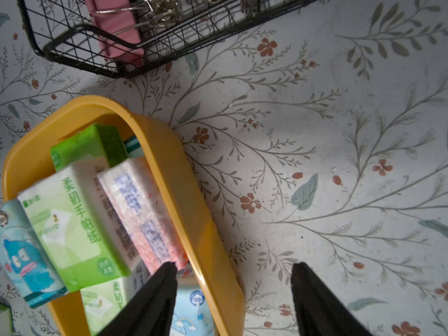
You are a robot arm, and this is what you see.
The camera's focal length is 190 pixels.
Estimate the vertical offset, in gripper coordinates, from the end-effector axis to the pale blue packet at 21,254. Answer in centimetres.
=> Go 2.7 centimetres down.
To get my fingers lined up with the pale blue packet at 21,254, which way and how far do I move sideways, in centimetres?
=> It comes to 15.5 centimetres to the left.
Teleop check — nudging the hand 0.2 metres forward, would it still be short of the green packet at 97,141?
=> No.
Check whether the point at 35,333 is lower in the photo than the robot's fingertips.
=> Yes.
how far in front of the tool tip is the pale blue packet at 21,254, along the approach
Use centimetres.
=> 3.0 centimetres forward.
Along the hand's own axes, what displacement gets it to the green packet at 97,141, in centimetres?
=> Move 10.8 centimetres to the left, 3.7 centimetres up and 7.5 centimetres forward.
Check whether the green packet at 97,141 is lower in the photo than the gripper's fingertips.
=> No.
